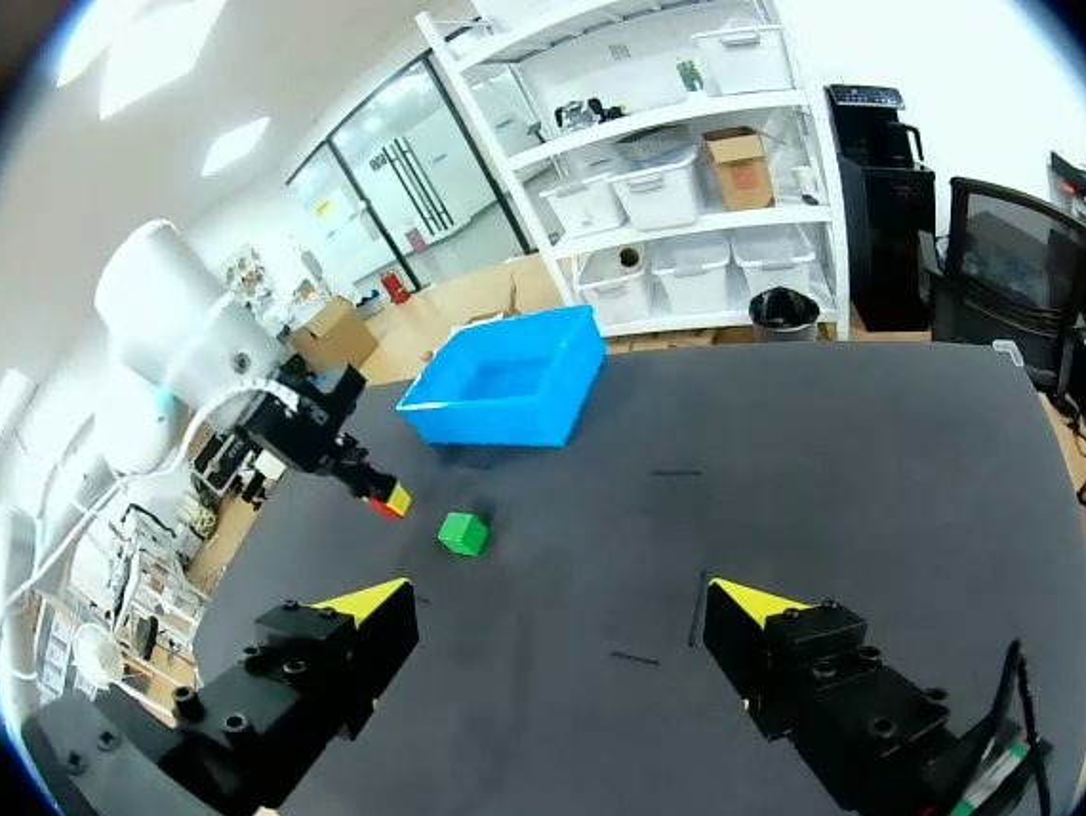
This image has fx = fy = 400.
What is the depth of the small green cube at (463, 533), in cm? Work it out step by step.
True size ≈ 4.5 cm
Opposite edges: (442, 523), (485, 544)
Size in pixels = √((485 - 442)² + (544 - 523)²) = 48 px
Depth = focal length · true size / size in pixels = 400 · 4.5 / 48 = 37.5 cm
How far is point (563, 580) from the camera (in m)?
0.312
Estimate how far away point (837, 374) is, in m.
0.334
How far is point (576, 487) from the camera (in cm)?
37.5
